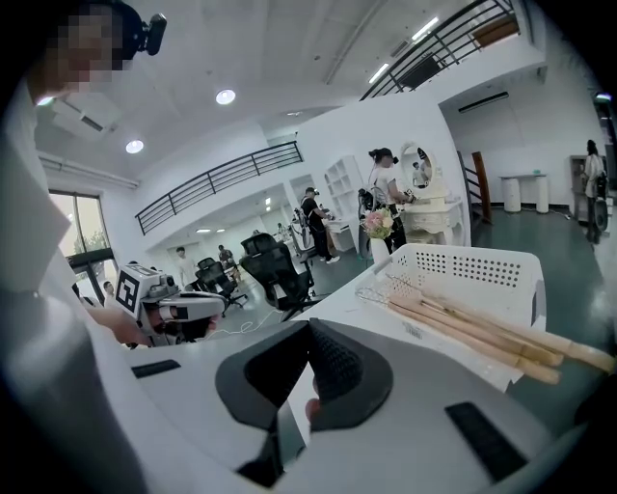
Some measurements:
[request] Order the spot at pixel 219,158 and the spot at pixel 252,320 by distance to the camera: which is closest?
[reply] spot at pixel 252,320
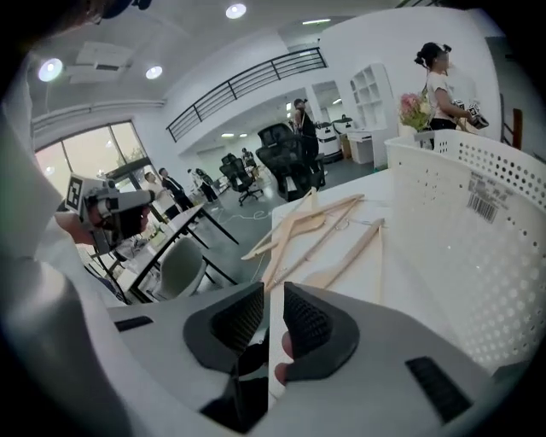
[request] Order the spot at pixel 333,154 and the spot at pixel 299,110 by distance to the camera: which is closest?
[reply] spot at pixel 299,110
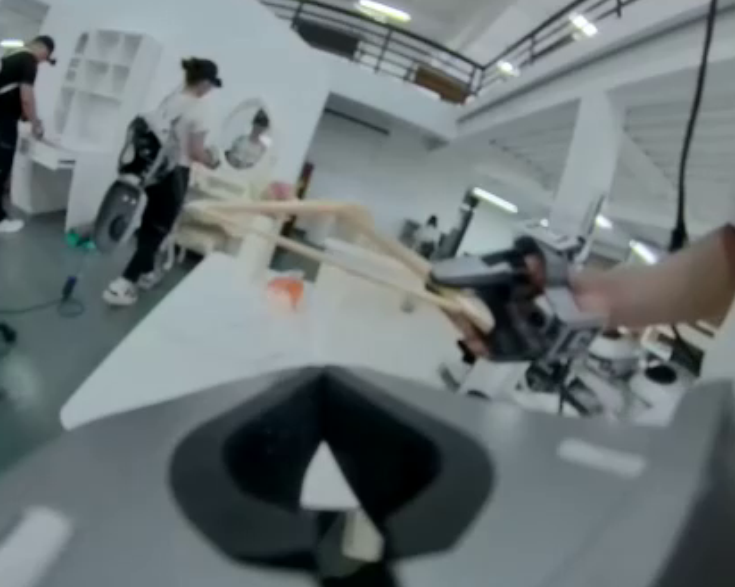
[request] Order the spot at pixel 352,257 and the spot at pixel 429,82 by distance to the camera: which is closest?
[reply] spot at pixel 352,257
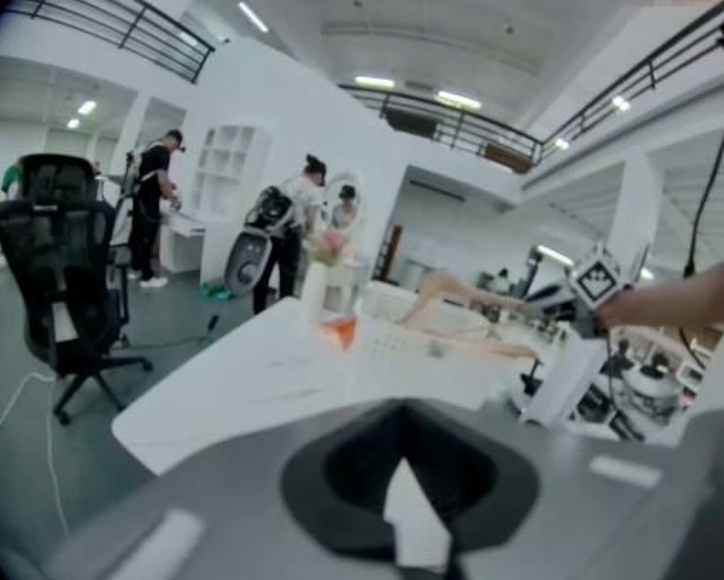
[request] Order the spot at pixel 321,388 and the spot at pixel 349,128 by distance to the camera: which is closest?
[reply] spot at pixel 321,388
